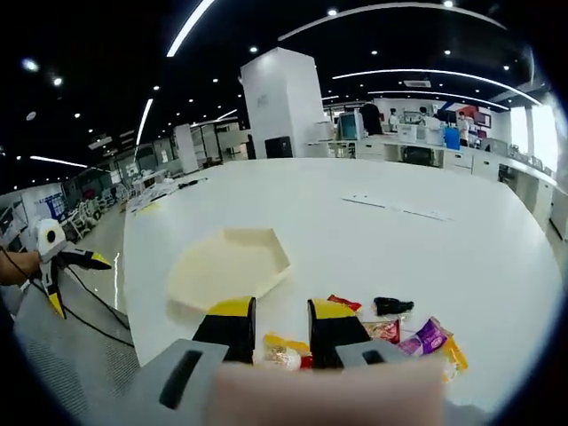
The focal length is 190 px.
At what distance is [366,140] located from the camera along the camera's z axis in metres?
2.08

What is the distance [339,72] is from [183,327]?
5.76 metres

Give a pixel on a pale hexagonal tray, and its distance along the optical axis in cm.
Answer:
[229,266], 31.2 cm

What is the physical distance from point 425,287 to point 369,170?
26.35 inches

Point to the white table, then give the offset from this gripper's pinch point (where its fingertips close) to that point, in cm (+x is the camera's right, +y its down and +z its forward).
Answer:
[398, 248], offset (19.2, 0.2, 15.0)

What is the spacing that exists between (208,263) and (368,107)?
4746mm

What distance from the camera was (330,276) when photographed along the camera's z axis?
0.26 m

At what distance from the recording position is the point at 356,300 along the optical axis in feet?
0.69

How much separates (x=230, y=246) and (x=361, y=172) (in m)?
0.64

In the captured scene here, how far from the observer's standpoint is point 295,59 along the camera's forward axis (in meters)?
2.47

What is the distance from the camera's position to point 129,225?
64.4 centimetres

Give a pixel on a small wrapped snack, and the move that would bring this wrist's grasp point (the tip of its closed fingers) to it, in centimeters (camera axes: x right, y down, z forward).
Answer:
(282, 355), offset (-1.1, 8.3, 2.2)

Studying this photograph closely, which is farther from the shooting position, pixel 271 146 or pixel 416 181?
pixel 271 146

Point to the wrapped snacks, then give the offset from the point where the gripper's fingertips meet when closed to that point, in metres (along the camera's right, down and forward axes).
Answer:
[417,342], offset (0.125, 0.071, -0.010)

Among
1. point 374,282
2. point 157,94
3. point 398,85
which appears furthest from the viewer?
point 398,85

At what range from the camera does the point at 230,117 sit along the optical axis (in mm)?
5279

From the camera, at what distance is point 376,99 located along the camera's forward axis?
5.06m

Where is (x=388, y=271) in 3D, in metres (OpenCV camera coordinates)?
(0.159, 0.083, 0.241)

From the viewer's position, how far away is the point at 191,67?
2.33 metres

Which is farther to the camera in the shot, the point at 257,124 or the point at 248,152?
the point at 248,152

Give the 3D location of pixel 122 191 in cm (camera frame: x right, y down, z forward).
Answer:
(-520.8, -81.2, 448.0)
